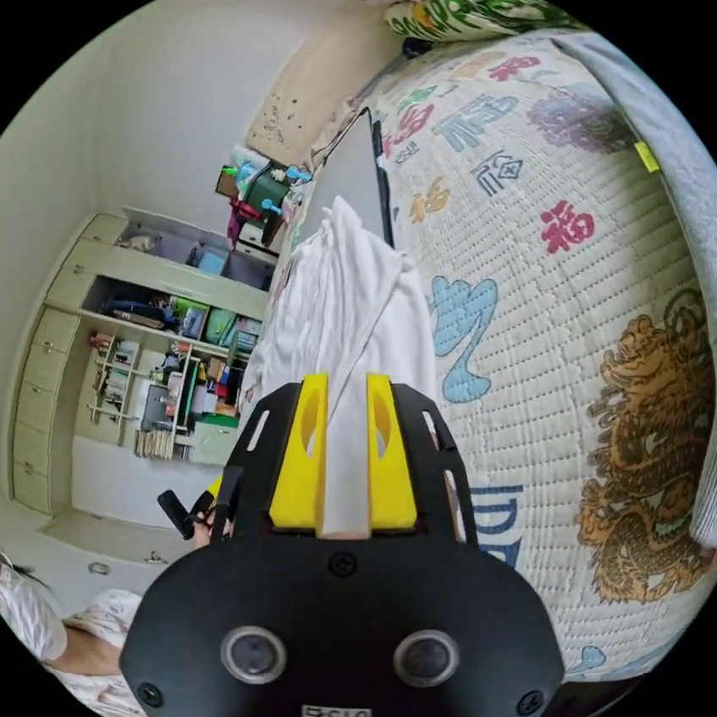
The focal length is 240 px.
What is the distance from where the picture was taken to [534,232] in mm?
195

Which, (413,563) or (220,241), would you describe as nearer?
(413,563)

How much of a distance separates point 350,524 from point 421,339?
0.25 m

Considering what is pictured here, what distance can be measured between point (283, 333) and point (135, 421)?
135.64 inches

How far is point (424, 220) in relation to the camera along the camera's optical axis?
0.34 m

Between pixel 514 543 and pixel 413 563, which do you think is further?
pixel 514 543

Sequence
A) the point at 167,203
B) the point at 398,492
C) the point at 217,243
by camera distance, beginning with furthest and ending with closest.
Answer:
the point at 217,243, the point at 167,203, the point at 398,492

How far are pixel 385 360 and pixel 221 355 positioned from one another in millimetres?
3203

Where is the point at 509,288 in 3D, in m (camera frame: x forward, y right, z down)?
(0.213, 0.153, -0.074)

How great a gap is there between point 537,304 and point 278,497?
0.805 ft

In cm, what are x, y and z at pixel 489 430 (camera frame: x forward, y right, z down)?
(19.3, 12.0, 6.2)

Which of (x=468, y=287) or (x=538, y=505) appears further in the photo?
(x=468, y=287)

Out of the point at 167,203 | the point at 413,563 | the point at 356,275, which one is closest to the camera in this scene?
the point at 413,563

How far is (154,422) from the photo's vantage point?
7.535ft

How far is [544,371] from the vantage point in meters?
0.17

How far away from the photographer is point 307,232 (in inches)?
37.76

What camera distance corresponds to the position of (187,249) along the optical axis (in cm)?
295.1

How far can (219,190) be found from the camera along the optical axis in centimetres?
230.0

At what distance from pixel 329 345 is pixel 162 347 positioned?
3548mm

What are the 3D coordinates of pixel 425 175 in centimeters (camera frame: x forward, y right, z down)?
(36.9, 12.9, -34.2)

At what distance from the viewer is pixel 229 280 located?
10.235 feet

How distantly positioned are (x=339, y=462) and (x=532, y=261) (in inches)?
13.37

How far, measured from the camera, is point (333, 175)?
3.062ft
